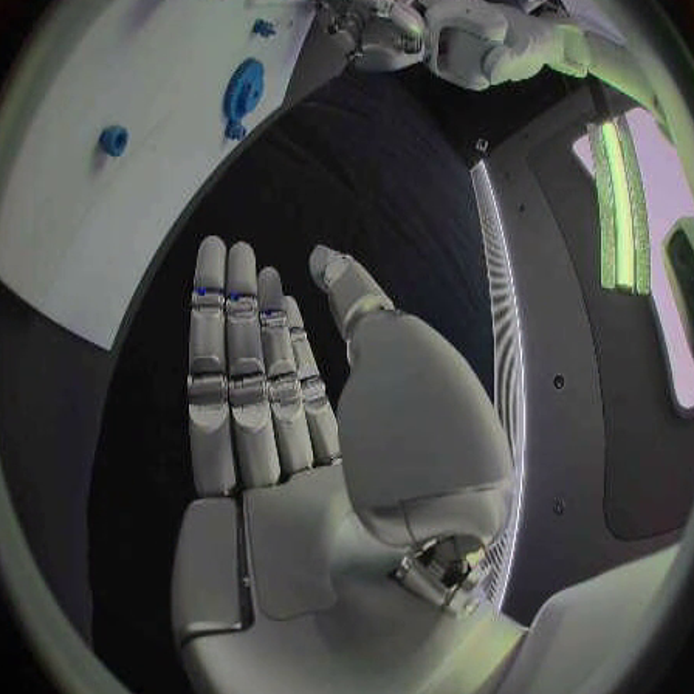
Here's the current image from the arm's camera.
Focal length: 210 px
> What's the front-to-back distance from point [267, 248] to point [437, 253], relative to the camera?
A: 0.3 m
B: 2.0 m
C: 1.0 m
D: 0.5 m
D: 0.5 m
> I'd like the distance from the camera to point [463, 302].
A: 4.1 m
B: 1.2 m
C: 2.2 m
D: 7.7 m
B: 1.2 m
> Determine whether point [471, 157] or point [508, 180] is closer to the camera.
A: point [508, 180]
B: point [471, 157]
A: point [508, 180]
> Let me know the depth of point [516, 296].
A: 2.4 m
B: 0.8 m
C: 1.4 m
C: 1.4 m
